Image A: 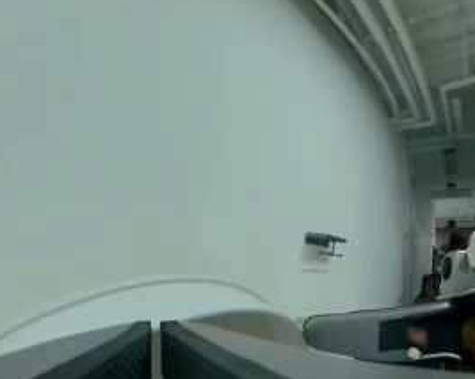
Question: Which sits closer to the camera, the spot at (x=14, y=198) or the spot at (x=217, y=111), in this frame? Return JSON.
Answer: {"answer": "spot at (x=14, y=198)"}

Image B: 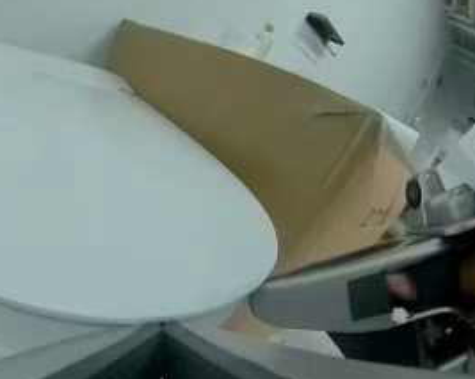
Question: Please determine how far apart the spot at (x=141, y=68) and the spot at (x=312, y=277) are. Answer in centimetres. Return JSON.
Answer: {"answer_cm": 62.9}

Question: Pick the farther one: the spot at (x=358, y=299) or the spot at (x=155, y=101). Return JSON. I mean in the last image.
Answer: {"answer": "spot at (x=155, y=101)"}

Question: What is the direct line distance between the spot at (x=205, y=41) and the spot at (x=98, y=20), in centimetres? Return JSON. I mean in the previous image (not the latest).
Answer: {"answer_cm": 40.3}

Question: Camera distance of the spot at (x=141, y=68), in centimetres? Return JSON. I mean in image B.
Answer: {"answer_cm": 59.8}

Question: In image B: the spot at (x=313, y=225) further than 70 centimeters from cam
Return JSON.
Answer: {"answer": false}

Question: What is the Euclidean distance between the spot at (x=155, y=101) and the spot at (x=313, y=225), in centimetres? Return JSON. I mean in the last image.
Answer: {"answer_cm": 40.1}

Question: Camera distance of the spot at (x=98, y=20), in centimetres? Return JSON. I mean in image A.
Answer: {"answer_cm": 59.7}

